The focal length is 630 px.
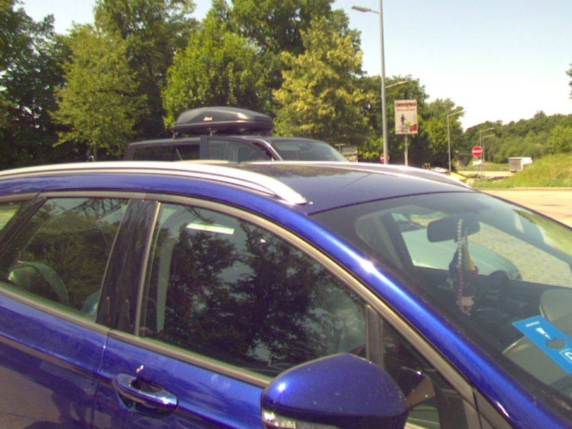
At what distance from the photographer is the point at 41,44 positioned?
4204 centimetres

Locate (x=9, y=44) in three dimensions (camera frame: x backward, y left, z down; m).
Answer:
(-35.26, 15.75, -9.41)

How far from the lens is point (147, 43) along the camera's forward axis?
162ft

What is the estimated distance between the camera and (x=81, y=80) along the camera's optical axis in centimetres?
3037

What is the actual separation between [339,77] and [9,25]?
22.5 meters

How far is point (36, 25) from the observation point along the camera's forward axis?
140ft

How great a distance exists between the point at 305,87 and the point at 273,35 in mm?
48168

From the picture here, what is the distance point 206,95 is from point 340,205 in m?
32.4

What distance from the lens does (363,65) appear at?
23763mm

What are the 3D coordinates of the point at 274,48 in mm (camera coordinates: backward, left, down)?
(-69594, 1236, -18054)

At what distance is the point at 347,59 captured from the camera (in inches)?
931

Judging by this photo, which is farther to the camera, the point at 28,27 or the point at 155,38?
the point at 155,38

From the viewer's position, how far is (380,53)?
1053 inches

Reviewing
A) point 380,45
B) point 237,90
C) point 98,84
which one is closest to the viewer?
point 380,45

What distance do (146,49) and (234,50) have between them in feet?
33.0

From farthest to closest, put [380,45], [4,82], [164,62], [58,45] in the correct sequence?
[164,62], [58,45], [4,82], [380,45]

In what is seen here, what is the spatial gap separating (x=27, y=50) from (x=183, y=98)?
43.8 feet

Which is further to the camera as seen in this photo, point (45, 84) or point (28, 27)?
point (28, 27)

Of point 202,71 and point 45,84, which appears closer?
point 202,71

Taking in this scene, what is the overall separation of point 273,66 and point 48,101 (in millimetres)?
33111

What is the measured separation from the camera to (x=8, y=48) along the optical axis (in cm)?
3535

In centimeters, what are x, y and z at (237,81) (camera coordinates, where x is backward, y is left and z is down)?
(-3582, 275, -742)

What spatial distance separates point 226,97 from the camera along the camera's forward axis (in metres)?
34.4
